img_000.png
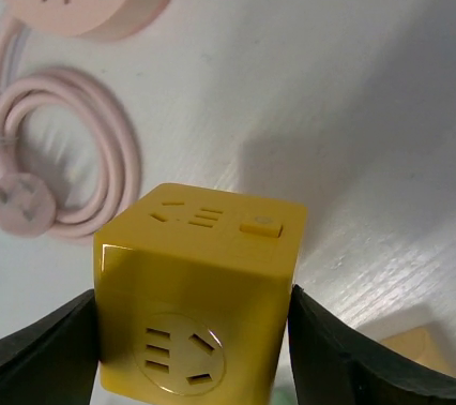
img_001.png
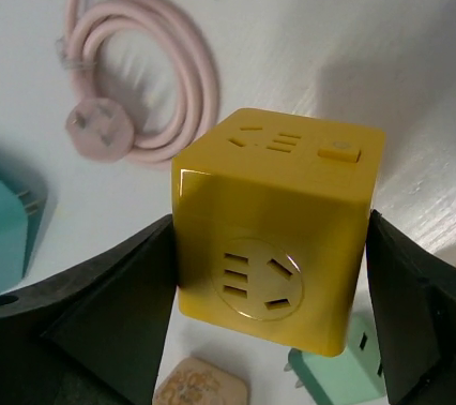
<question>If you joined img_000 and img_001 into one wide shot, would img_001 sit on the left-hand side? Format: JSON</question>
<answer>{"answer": "yes"}</answer>
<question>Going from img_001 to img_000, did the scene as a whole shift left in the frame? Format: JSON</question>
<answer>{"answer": "yes"}</answer>
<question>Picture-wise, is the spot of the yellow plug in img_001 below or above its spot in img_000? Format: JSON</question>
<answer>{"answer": "above"}</answer>
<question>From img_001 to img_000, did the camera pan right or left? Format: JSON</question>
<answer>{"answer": "right"}</answer>
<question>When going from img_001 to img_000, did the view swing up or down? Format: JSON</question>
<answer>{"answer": "up"}</answer>
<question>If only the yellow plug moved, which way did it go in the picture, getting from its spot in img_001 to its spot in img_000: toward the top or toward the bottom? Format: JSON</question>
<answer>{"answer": "toward the bottom"}</answer>
